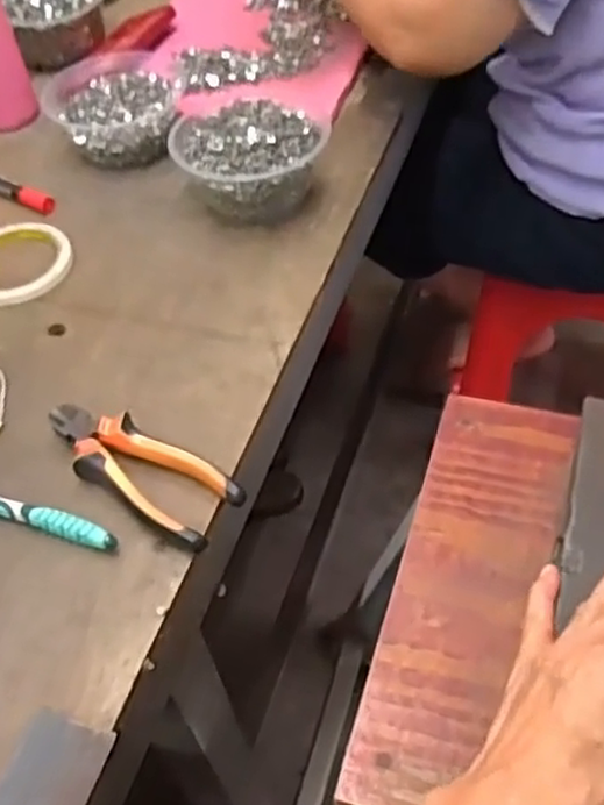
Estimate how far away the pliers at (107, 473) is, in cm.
54.0
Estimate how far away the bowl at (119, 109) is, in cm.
80.5
